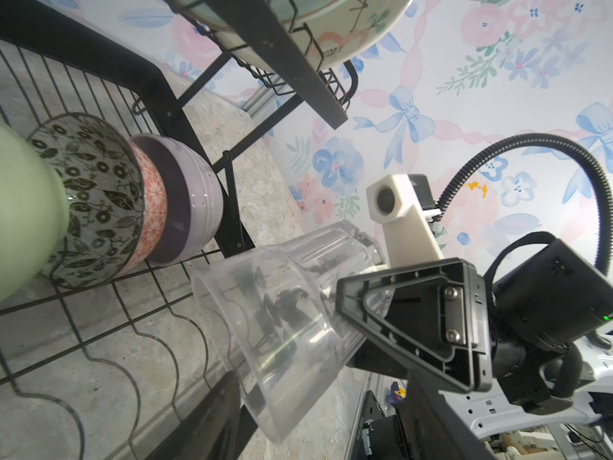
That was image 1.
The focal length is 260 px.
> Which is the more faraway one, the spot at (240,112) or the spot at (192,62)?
The spot at (240,112)
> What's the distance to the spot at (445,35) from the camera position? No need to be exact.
60 cm
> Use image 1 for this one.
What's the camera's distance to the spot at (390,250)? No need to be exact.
22 cm
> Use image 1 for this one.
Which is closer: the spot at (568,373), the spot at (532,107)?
The spot at (568,373)
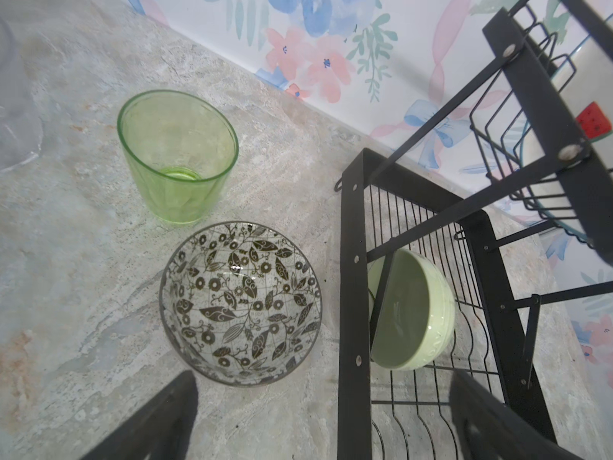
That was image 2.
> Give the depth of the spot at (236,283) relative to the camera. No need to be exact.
24 cm
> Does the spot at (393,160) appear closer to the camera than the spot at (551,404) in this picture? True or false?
True
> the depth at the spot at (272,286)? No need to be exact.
24 cm
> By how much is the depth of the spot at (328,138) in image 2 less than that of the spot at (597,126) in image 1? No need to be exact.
7 cm
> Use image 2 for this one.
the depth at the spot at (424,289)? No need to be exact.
23 cm
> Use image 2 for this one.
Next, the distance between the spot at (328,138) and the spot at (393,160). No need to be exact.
18 cm
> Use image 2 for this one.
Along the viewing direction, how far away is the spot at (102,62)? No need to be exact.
31 cm
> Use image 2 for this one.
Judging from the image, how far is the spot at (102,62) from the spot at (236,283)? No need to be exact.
29 cm
